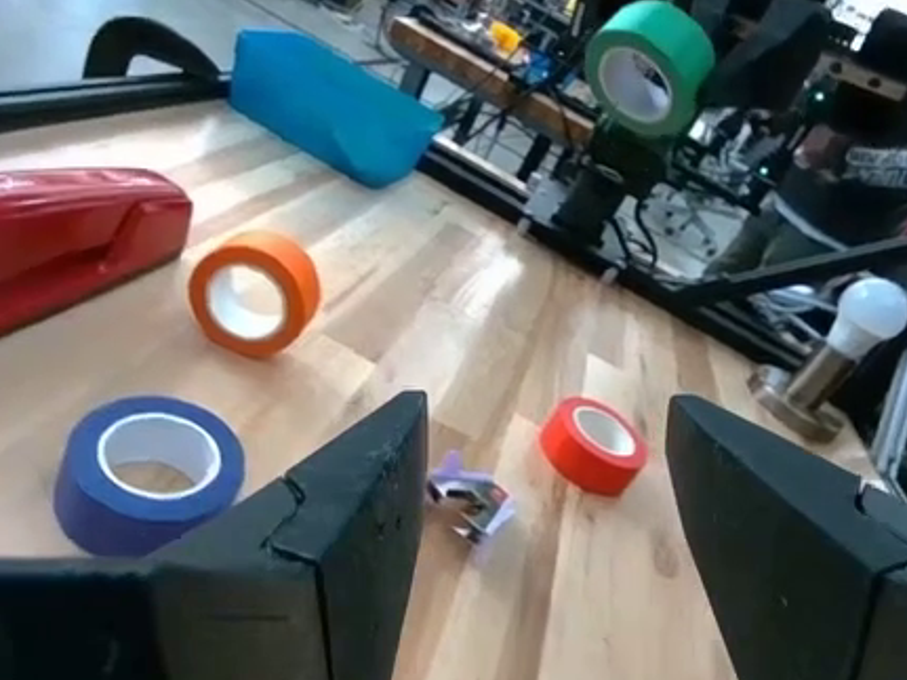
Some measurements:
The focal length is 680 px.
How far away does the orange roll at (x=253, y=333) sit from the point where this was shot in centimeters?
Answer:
Roughly 36 cm from the viewpoint.
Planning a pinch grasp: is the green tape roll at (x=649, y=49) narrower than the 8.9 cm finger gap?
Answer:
yes
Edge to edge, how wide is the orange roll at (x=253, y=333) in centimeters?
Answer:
Around 7 cm, I'd say.
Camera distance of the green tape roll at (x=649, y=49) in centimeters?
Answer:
It's roughly 31 cm from the lens.
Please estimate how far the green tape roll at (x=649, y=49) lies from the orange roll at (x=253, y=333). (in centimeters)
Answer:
It comes to 24 cm.
